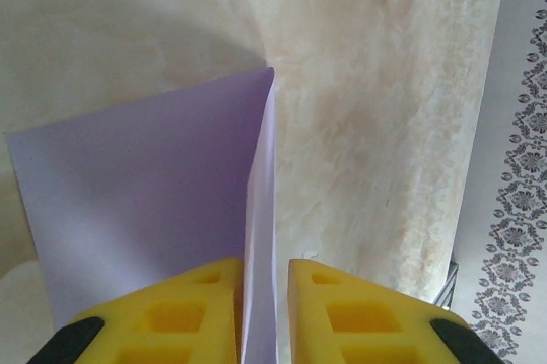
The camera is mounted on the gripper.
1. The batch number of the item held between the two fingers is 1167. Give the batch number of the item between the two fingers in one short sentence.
Its batch number is 1167.
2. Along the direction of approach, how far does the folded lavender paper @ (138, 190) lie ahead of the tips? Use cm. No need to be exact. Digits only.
3
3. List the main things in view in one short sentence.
There is a folded lavender sheet of paper, two yellow and black gripper fingers, a beige mottled surface and a pale area with a dark ornamental border.
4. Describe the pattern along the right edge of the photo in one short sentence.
It is a dark, ornate, floral-looking design repeated in a band on a pale background.
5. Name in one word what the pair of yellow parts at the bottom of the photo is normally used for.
Gripping
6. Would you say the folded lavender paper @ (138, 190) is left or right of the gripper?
left
